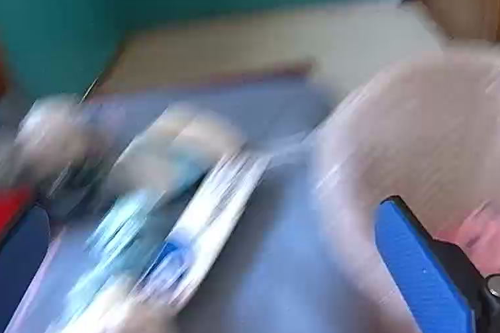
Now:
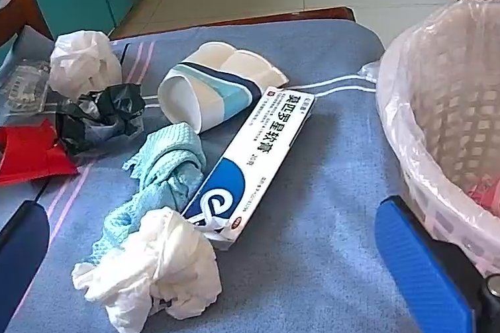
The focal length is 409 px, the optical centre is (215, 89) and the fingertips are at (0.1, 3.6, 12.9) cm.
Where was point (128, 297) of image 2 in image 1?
out of view
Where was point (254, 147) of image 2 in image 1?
[205, 216]
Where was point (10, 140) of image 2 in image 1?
out of view
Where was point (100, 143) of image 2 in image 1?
[70, 210]
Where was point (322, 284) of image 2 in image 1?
out of view
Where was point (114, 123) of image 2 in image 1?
[81, 192]
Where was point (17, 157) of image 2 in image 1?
out of view
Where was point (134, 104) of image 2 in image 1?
[100, 173]
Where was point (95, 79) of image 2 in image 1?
[62, 153]
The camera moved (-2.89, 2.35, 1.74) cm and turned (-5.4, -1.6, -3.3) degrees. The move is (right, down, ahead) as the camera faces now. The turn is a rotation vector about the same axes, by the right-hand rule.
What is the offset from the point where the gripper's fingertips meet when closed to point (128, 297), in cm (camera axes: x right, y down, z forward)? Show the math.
Same point in image 1: out of view, so can't triangulate
Estimated depth: about 18.0 cm
Right of the camera: about -4.3 cm
Down from the camera: about 10.3 cm
From the fingertips = (right, down, depth) - fingertips = (-4.3, 10.3, 18.0) - (0.1, 3.6, 12.9) = (-4.4, 6.7, 5.1) cm
Between the fingers? no
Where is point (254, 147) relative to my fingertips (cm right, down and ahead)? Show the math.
Same point in image 1: (205, 216)
Lens distortion: small
Corrected for the turn = (205, 216) rotated by (5.4, 1.6, 3.3) degrees = (211, 174)
Disparity in x = 211 - 254 = -43 px
Pixels from centre = 211 - 215 = -4 px
Depth = (focal length * move right - pixels from centre * move ahead) / disparity = (409 * (-2.89) - (-4) * 1.74) / (-43) = (-1182.01 - (-6.96)) / (-43) = -1175.05 / (-43) = 27.3 cm
Right of the camera = (x - centre x) * depth / focal length = (254 - 215) * 27.3 / 409 = 2.6 cm
Down from the camera = (y - centre y) * depth / focal length = (147 - 89) * 27.3 / 409 = 3.9 cm
From the fingertips = (right, down, depth) - fingertips = (2.6, 3.9, 27.3) - (0.1, 3.6, 12.9) = (2.5, 0.3, 14.4) cm
Between the fingers? no
